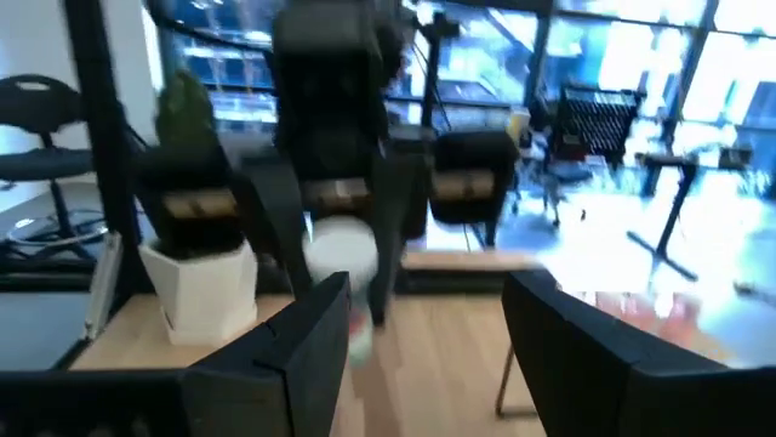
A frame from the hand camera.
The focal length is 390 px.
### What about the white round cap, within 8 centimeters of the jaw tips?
Yes.

